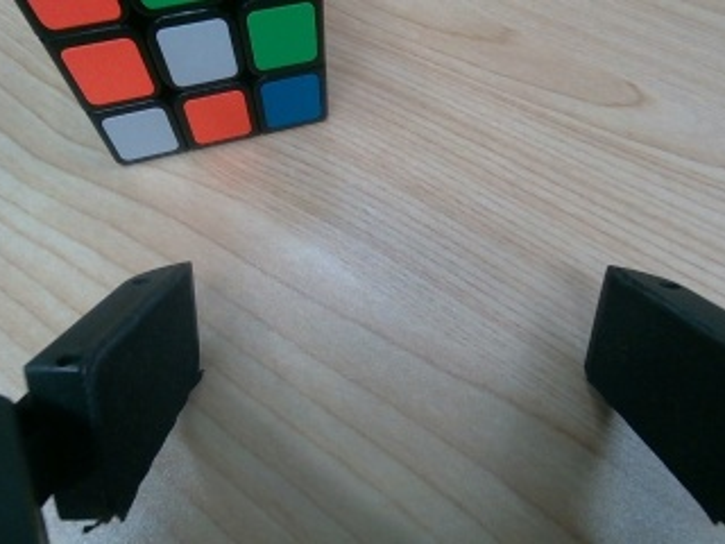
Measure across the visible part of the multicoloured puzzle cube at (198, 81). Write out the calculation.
Actual span ≈ 5.5 cm
Opposite edges: (69, 81), (325, 81)
Span in pixels = 325 − 69 = 256 px
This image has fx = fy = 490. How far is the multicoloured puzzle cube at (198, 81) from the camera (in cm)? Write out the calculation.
Distance = focal length × actual span ÷ span in pixels = 490 × 5.5 ÷ 256 = 10.5 cm
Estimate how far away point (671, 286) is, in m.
0.079
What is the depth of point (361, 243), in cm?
11.4
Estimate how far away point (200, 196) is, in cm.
12.1
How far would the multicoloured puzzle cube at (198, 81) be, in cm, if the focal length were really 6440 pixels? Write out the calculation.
Distance = focal length × actual span ÷ span in pixels = 6440 × 5.5 ÷ 256 = 138.4 cm
